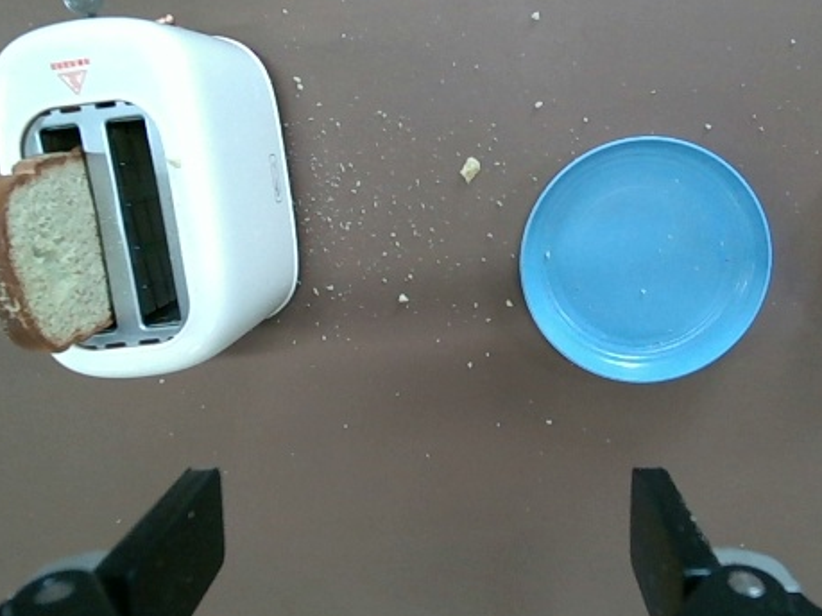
How far apart sideways are the gripper tips and the blue plate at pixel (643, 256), and in what direction? I need it in centimetres. No need to be exact. Reply in plain English. The lateral shift required before the jaws line up with the blue plate is 15 cm right.
does the gripper need to shift right to line up with the slice at pixel (40, 258)
(Y/N) N
What's the approach distance from the fingertips to the slice at pixel (40, 258)? I need it in centimetres. No need to be exact. Reply in plain English. The along-axis distance from the fingertips to the slice at pixel (40, 258) works out to 21 cm.
How should the TCP move vertically in its camera image, up or down, to point straight at the slice at pixel (40, 258)? Reply in plain English. Per the wrist feed, pointing the jaws at the slice at pixel (40, 258) needs a move up.
